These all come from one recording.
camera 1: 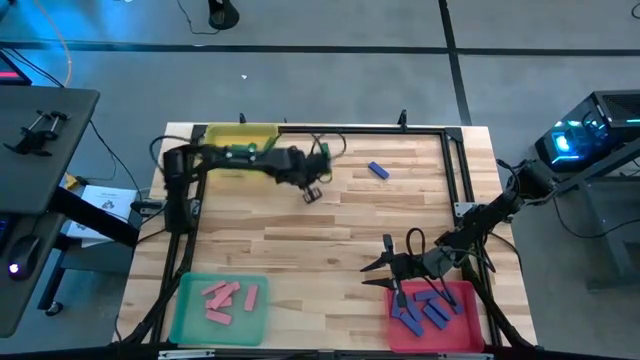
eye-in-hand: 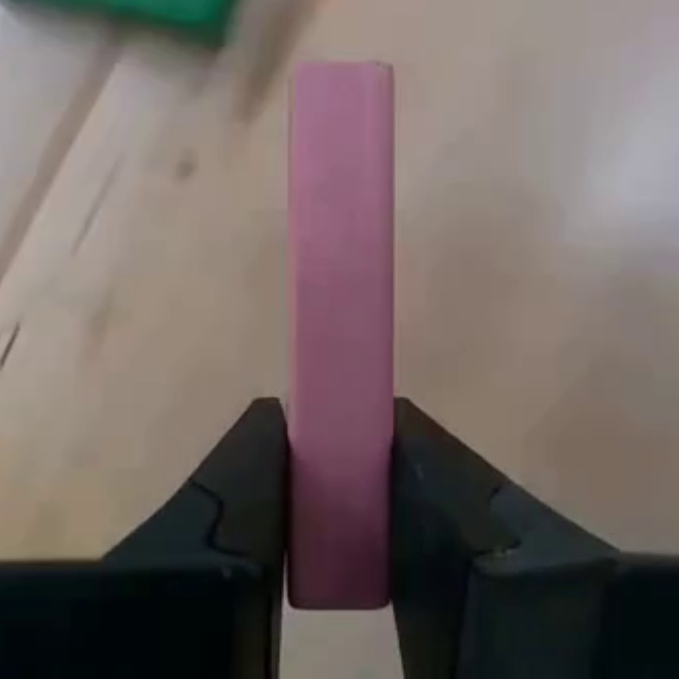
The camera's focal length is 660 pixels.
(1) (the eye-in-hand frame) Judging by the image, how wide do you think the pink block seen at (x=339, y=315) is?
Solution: 12 mm.
